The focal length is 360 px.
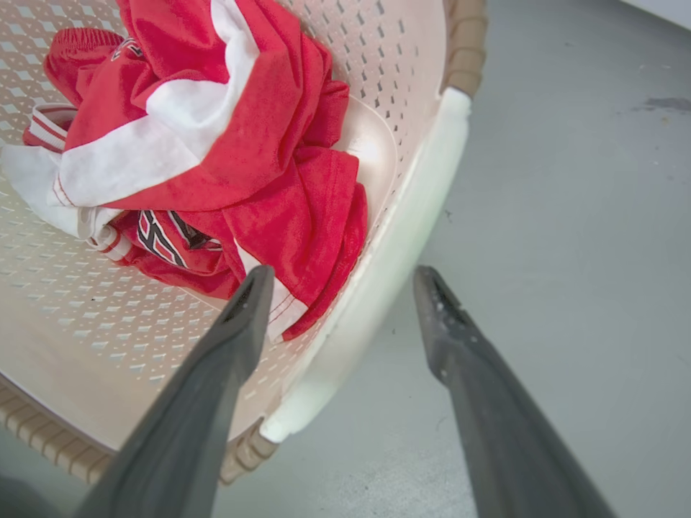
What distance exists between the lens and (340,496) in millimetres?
264

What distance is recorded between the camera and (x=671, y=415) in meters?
0.236

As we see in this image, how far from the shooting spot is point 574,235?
25.0 cm

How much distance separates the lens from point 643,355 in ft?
0.791

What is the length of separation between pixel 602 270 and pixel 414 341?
13.9cm

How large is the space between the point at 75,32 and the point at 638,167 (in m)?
0.398

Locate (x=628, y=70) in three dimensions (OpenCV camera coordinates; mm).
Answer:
(196, -131, 242)

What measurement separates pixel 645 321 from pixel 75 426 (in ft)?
1.092

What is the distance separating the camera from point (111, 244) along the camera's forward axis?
0.806ft

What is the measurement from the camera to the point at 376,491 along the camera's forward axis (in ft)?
0.848

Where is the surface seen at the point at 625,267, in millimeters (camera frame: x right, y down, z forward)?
(192, 6, 244)

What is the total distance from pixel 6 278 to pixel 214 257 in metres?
0.124

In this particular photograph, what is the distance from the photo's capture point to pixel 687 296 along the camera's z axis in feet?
0.778

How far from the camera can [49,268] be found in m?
0.224

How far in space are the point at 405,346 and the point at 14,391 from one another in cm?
21.9

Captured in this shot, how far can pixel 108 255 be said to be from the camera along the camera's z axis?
0.820 feet

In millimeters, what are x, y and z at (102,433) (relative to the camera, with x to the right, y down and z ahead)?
(-101, 73, 142)

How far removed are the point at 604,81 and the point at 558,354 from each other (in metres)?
0.194
